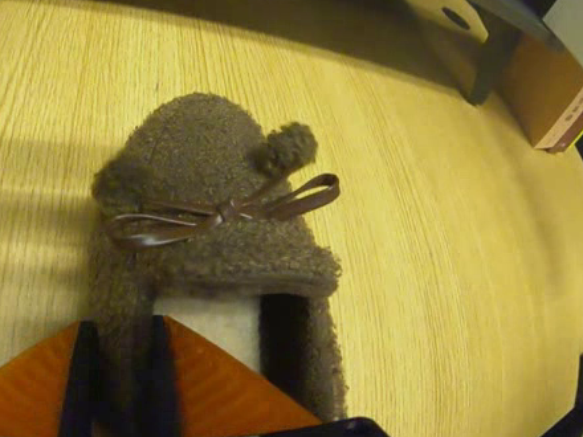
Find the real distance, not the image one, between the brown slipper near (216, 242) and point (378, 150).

212 millimeters

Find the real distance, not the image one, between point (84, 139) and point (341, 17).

332 millimeters

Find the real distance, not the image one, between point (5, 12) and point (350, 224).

303 millimeters

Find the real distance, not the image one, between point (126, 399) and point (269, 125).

218 millimeters

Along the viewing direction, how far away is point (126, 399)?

129 millimeters

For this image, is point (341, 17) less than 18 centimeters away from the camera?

Nope

